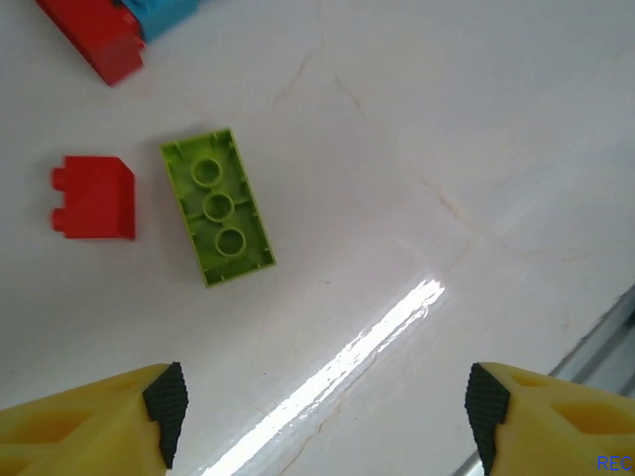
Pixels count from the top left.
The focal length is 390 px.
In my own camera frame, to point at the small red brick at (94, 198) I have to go up.
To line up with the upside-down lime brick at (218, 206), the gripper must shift left.
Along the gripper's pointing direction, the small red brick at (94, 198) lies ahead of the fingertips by 0.068 meters.
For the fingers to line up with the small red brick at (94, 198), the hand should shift 0.086 meters left.
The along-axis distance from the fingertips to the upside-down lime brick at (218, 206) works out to 0.092 meters.
